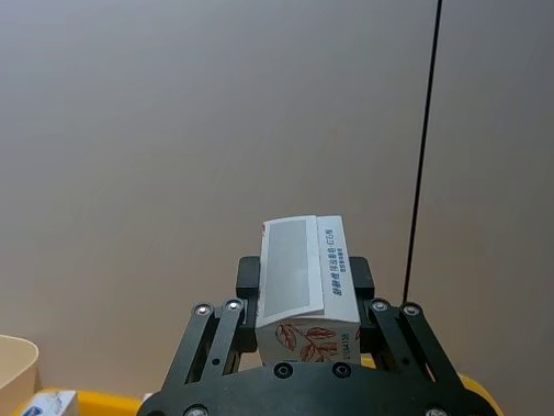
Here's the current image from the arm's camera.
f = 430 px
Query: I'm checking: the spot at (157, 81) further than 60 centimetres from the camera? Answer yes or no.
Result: No
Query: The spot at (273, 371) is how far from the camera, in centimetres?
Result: 12.1 centimetres
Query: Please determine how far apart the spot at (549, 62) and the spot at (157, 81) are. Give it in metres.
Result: 0.377 metres
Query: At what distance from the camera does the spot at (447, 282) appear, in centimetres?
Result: 43.3 centimetres
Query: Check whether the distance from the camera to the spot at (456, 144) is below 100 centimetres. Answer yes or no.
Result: Yes
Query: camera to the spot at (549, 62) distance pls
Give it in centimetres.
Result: 38.6 centimetres
